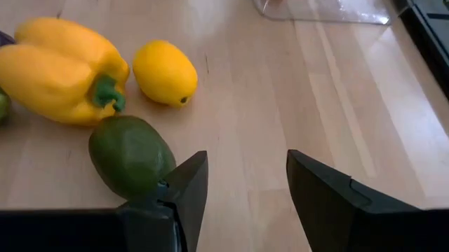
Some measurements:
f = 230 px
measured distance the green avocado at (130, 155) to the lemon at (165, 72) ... 7.8 cm
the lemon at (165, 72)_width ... 6.2 cm
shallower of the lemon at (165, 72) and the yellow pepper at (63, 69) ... the yellow pepper
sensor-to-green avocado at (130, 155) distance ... 15.2 cm
